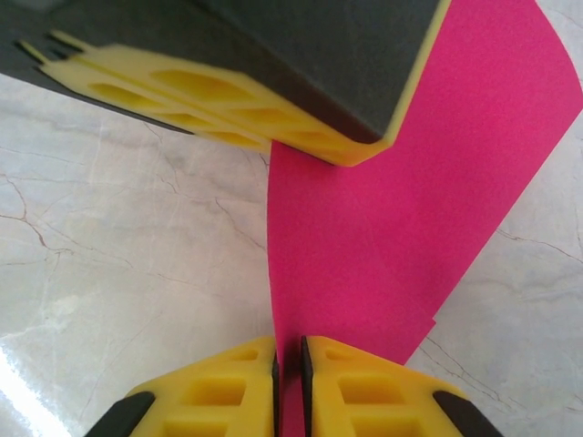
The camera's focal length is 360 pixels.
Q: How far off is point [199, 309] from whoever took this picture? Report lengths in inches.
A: It's 4 inches away.
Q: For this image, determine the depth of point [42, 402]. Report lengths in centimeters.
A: Its depth is about 10 centimeters.
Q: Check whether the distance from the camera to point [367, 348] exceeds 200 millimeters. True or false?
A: false
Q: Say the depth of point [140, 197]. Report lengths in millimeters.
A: It's roughly 120 millimeters from the lens.
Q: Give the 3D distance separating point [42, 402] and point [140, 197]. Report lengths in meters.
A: Somewhere around 0.07 meters.
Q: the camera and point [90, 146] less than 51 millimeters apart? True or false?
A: false
